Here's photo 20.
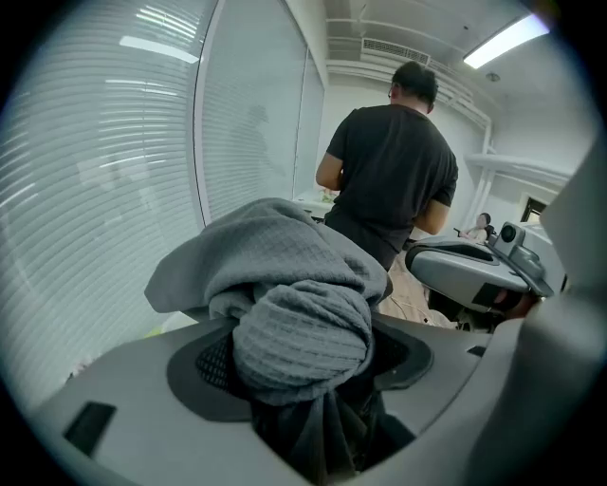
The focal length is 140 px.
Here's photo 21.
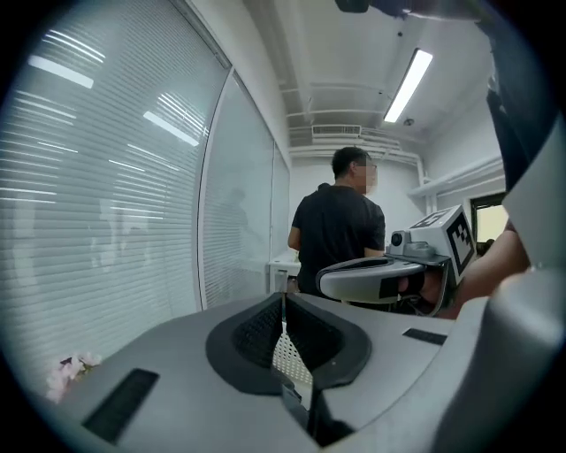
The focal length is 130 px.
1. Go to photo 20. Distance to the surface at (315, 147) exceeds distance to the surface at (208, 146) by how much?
Around 1507 mm, I think.
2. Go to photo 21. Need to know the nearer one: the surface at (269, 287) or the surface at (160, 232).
I'd say the surface at (160, 232).
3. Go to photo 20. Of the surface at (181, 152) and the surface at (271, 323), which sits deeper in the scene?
The surface at (181, 152).
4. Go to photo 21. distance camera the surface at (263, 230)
Its depth is about 1477 mm.
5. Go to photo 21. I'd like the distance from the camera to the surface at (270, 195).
1628 mm from the camera.
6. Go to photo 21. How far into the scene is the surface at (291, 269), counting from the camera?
Close to 1570 mm.
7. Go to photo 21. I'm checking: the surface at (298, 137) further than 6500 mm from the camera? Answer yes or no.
no
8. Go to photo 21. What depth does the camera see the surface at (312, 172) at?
Its depth is about 2841 mm.
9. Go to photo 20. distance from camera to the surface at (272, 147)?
Close to 856 mm.
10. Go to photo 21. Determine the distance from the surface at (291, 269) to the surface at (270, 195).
Around 938 mm.
